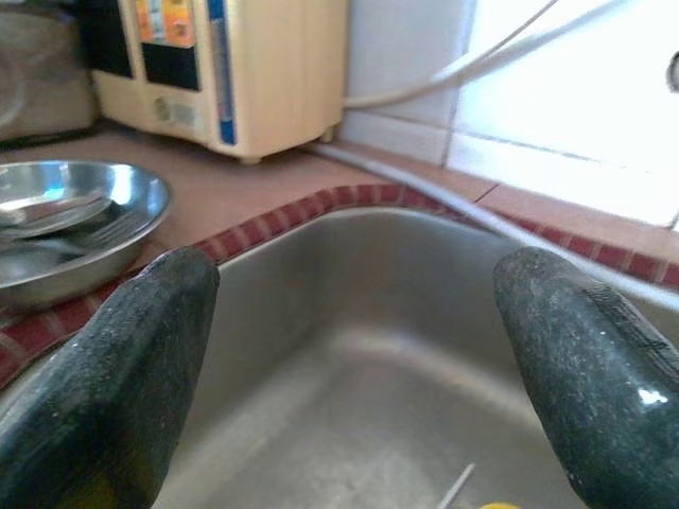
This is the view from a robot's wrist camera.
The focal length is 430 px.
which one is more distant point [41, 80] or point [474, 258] point [41, 80]
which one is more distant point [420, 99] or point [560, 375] point [420, 99]
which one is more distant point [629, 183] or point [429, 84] point [429, 84]
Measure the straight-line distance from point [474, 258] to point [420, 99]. 17.5 cm
